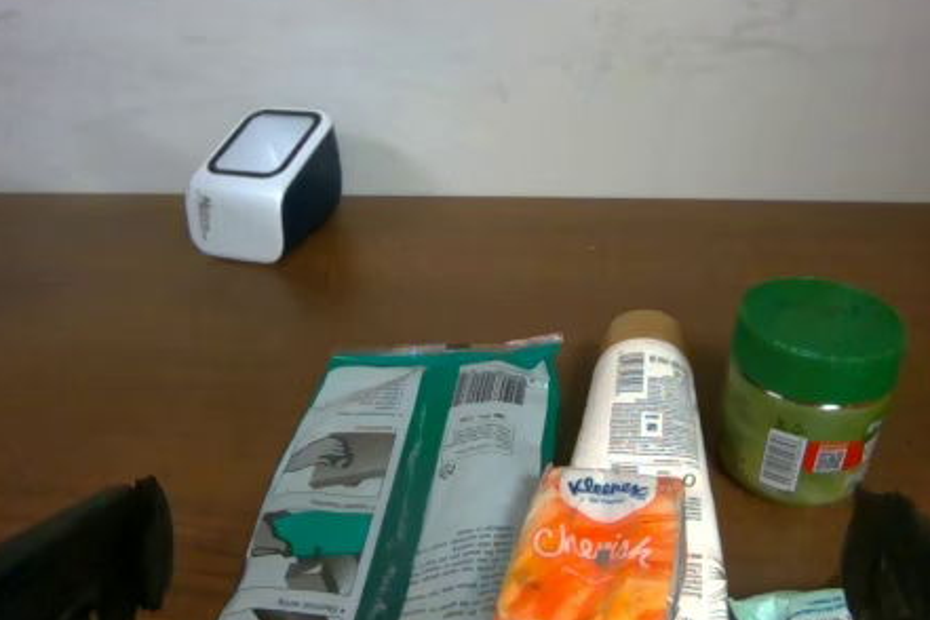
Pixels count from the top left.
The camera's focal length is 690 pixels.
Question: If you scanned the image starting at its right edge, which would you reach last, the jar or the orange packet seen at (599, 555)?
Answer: the orange packet

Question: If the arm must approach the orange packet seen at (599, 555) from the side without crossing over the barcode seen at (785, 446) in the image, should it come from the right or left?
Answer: left

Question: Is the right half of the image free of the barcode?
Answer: no

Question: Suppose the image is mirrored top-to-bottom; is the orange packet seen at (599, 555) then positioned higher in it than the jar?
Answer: yes

